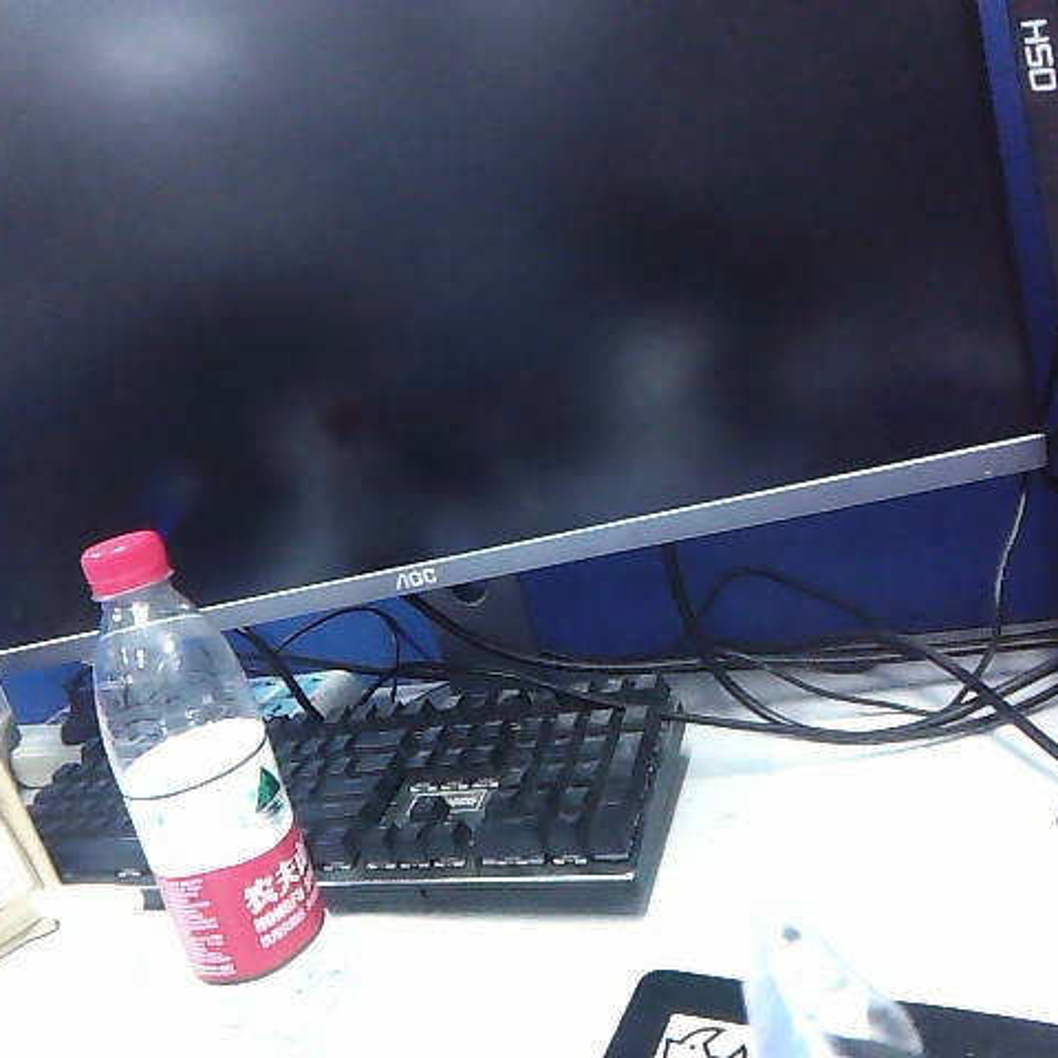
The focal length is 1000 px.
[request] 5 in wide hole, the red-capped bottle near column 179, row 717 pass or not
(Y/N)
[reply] Y.
